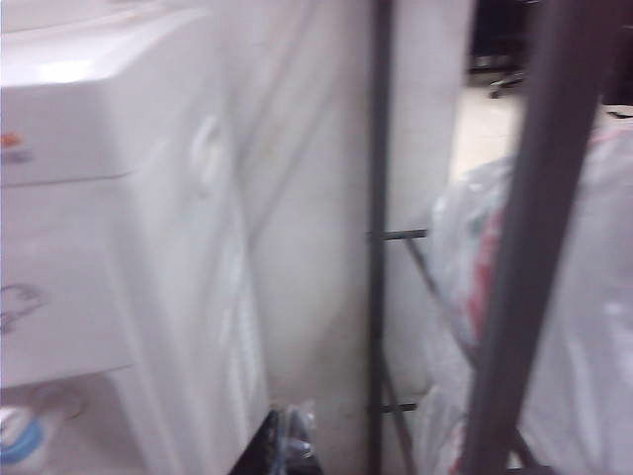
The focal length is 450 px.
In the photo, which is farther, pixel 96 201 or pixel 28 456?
pixel 28 456

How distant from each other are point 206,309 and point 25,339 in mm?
115

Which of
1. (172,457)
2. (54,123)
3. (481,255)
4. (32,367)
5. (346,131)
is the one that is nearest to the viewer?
(54,123)

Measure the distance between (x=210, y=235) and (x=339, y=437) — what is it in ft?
1.758

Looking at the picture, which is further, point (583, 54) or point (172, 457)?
point (172, 457)

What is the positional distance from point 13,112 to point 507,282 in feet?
0.693

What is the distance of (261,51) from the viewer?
0.444 metres

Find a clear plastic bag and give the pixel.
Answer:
(591, 307)

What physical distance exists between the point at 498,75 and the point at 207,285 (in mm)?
3452

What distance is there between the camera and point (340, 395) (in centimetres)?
69.8

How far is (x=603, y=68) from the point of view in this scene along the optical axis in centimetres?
14.4

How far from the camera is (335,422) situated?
72.8 centimetres

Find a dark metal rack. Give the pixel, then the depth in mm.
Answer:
(376, 229), 534 mm

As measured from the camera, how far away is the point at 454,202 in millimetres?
465

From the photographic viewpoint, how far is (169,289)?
24.2 centimetres

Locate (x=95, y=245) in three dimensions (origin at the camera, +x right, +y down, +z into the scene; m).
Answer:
(-0.104, 0.005, 0.208)

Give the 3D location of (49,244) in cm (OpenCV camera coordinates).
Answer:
(-12.2, 0.4, 20.3)

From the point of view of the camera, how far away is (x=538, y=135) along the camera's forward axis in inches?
6.14

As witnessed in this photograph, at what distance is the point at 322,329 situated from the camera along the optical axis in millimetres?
630
